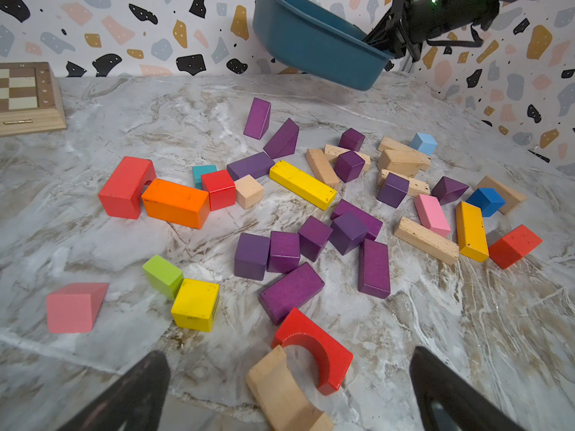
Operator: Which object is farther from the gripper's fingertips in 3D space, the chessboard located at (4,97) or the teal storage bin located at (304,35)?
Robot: chessboard
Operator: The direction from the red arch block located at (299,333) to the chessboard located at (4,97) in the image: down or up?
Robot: up
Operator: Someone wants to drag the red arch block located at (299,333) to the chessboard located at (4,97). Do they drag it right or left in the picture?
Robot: left
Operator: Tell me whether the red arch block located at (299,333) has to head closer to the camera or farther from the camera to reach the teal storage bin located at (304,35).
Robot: farther
